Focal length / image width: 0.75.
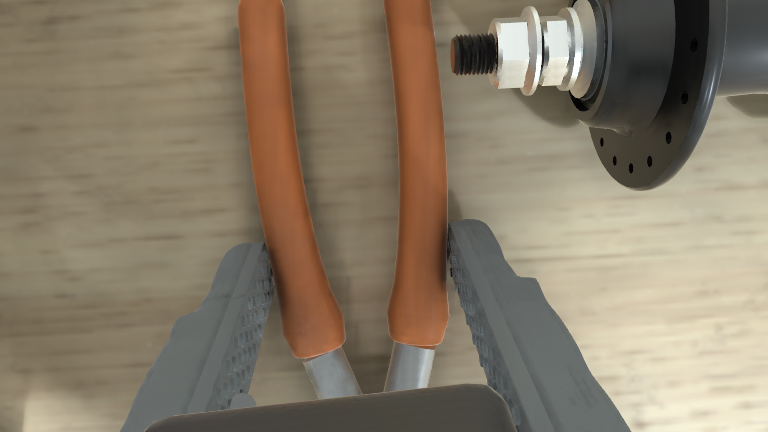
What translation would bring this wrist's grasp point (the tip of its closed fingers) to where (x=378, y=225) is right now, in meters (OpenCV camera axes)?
(0.005, -0.009, 0.006)

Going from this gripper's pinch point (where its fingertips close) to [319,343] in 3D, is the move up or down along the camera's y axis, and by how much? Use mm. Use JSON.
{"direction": "down", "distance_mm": 23}

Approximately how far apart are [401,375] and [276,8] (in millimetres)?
107

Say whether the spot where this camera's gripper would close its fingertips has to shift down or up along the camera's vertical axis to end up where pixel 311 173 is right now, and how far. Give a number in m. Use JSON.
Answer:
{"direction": "up", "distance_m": 0.025}

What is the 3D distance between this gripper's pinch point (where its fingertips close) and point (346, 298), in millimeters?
15

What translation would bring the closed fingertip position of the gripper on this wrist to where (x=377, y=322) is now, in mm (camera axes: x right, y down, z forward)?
(5, 20, 8)

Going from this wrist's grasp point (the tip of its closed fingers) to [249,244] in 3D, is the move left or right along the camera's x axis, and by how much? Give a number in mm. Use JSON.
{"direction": "left", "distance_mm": 30}

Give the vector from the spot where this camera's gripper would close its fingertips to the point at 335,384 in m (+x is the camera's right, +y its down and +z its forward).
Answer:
(-0.006, 0.035, -0.007)

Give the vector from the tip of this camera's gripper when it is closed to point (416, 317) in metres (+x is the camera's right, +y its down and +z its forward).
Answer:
(0.016, 0.015, -0.011)

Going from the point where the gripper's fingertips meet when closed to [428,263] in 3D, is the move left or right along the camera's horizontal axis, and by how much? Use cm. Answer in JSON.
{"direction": "right", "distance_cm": 1.9}

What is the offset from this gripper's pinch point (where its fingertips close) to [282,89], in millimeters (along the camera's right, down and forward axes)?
(-21, -47, -9)

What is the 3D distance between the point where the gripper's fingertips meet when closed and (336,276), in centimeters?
1.2

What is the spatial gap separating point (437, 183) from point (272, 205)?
0.04 m

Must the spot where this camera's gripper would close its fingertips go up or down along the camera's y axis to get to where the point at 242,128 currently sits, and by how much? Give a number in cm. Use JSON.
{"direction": "up", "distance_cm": 3.8}

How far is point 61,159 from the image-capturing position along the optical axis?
174mm

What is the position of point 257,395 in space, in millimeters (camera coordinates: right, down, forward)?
(-38, 55, 177)

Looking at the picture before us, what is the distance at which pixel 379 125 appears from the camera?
17.3cm

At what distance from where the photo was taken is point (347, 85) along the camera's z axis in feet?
0.57

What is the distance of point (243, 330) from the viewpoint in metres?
0.13
